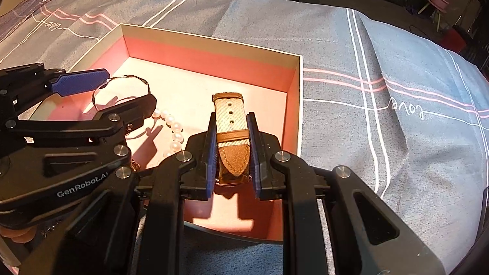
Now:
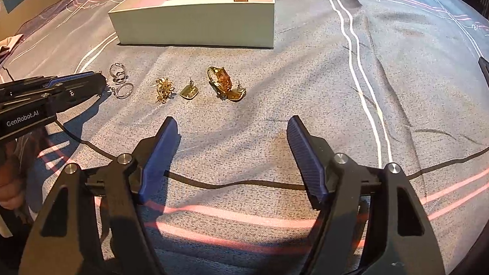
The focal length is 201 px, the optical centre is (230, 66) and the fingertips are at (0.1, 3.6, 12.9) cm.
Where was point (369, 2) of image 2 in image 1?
[413, 126]
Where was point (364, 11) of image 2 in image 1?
[407, 160]
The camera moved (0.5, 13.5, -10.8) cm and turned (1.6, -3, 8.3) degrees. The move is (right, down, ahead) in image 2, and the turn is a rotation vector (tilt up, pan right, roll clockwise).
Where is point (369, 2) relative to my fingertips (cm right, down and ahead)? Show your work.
Match in image 1: (413, 126)
Lens distortion: too large to triangulate
Depth by eye ≈ 23.2 cm
Right of the camera ≈ 20.5 cm
Down from the camera ≈ -9.4 cm
From the fingertips = (right, down, depth) − fingertips = (20.5, -9.4, 23.2) − (0.1, 3.6, 12.9) = (20.4, -13.0, 10.3) cm
If I closed now, would that point be between the fingertips? no
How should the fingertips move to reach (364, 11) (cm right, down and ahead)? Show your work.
Match in image 1: (407, 160)
Lens distortion: too large to triangulate
Depth by eye ≈ 20.9 cm
Right of the camera ≈ 17.3 cm
Down from the camera ≈ -7.1 cm
From the fingertips = (right, down, depth) − fingertips = (17.3, -7.1, 20.9) − (0.1, 3.6, 12.9) = (17.2, -10.7, 8.0) cm
If I closed now, would that point be between the fingertips? no
